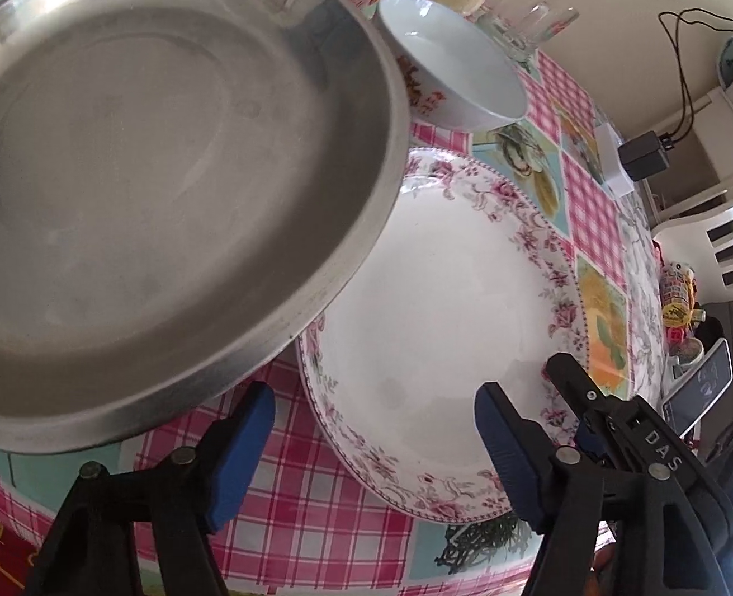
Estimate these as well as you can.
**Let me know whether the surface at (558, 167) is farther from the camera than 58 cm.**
Nope

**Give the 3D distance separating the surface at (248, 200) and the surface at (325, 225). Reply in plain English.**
The straight-line distance between the surface at (248, 200) and the surface at (325, 225) is 3.5 cm.

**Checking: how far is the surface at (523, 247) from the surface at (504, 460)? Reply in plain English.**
From the surface at (523, 247) to the surface at (504, 460) it is 15.0 cm.

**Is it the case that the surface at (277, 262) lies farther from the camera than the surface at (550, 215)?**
Nope

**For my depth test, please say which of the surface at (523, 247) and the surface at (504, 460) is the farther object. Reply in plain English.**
Between the surface at (523, 247) and the surface at (504, 460), the greater distance from the camera belongs to the surface at (523, 247).

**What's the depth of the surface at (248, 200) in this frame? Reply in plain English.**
From where the picture was taken, the surface at (248, 200) is about 11.4 cm away.

